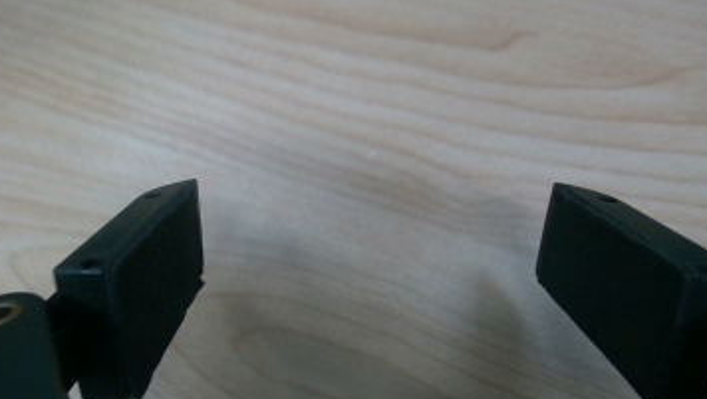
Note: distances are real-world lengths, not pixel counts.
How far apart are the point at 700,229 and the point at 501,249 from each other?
0.183 feet

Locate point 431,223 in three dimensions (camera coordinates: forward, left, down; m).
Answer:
(0.121, -0.021, 0.006)

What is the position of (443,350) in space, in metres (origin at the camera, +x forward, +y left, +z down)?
(0.106, -0.021, 0.036)

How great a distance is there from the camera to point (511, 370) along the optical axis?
0.105 meters

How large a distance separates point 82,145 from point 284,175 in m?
0.065

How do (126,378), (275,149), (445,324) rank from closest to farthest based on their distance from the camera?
(126,378), (445,324), (275,149)

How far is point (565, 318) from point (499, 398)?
1.04 inches

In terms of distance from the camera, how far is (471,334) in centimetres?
10.8

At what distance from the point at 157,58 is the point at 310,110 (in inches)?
2.32

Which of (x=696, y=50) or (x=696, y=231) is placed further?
(x=696, y=50)

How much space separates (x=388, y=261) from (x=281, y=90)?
0.067 metres

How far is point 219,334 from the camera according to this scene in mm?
105

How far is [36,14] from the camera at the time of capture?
0.503 feet

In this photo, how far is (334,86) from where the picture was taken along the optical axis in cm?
14.2

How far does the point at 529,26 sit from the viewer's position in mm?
158

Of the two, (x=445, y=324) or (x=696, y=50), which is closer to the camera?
(x=445, y=324)

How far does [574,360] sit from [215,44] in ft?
0.474

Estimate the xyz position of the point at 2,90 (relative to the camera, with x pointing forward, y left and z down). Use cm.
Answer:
(13.6, 11.8, -3.7)

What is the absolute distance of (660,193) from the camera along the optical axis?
12.8 centimetres

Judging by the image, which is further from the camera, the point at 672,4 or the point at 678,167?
the point at 672,4

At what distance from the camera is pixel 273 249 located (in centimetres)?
11.6

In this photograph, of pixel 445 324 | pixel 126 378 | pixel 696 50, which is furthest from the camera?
pixel 696 50

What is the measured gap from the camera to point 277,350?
10.4cm
